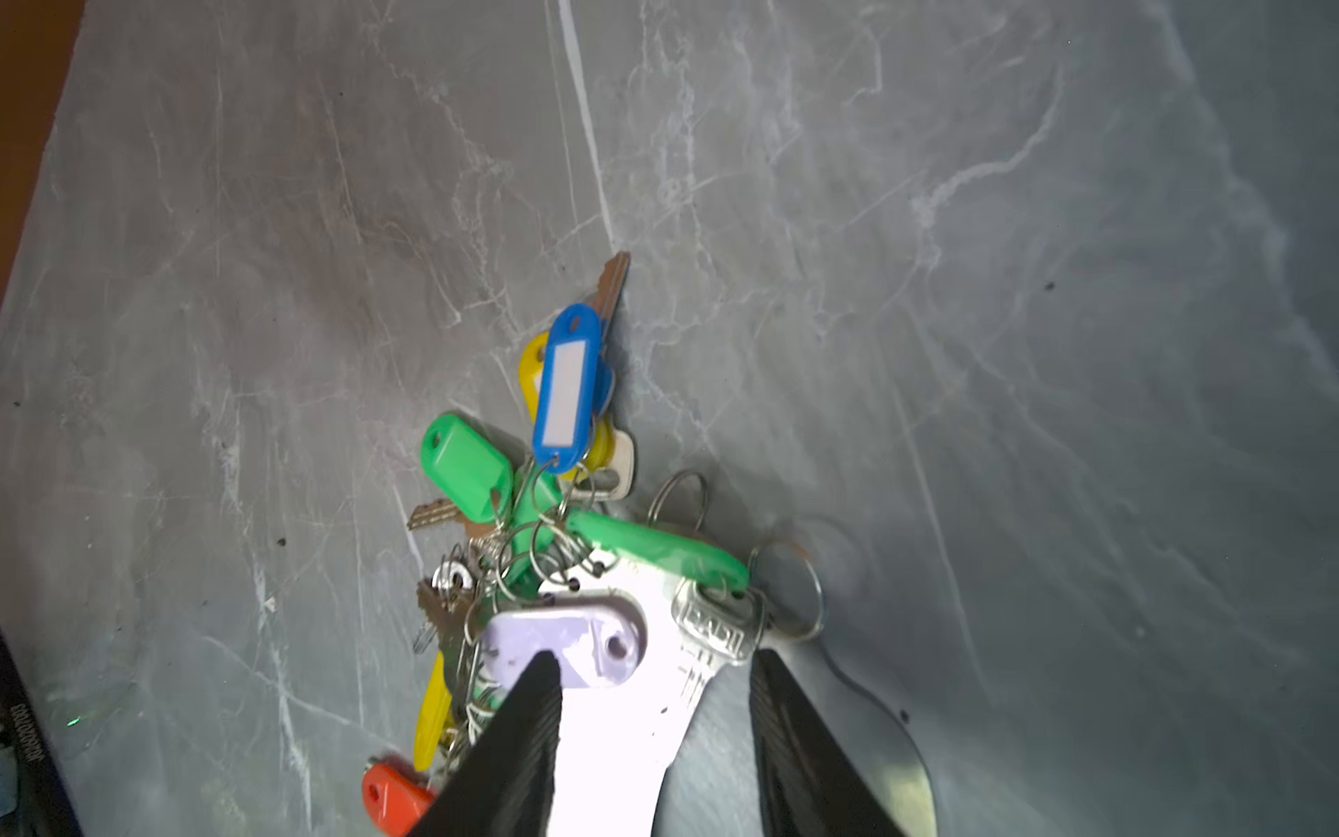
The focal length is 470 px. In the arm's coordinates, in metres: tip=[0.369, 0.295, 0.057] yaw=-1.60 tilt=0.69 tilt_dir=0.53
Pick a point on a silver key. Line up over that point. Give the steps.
Silver key: pixel (718, 630)
Going straight down, the gripper lands at: (694, 624)
Offset right in the picture ≈ 0.006 m
Offset up in the picture ≈ -0.001 m
Picture right, in the arm's axes = (cos(yaw), sin(yaw)) = (cos(-1.60), sin(-1.60)) = (-0.029, -1.000)
Picture up, in the arm's axes = (-sin(yaw), cos(yaw)) = (1.000, -0.029)
Move = offset right × picture right + offset up × picture up = 0.006 × (-0.029, -1.000) + (-0.001) × (1.000, -0.029) = (-0.001, -0.006) m
New position = tip + move = (0.369, 0.295) + (-0.001, -0.006) = (0.368, 0.289) m
Length of the move = √((-0.001)² + (-0.006)²) = 0.006 m
Lined up to begin with (within 0.02 m)? 0.006 < 0.02, so yes
